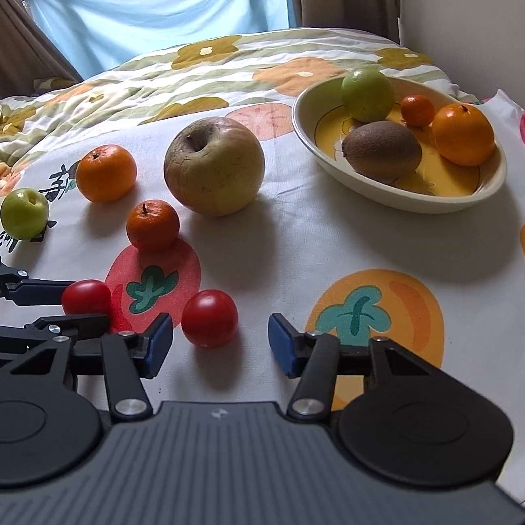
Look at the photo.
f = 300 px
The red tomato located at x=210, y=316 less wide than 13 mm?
Nope
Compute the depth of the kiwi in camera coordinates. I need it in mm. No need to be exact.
Maybe 183 mm.
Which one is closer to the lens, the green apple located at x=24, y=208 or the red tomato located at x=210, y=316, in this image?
The red tomato, by the look of it.
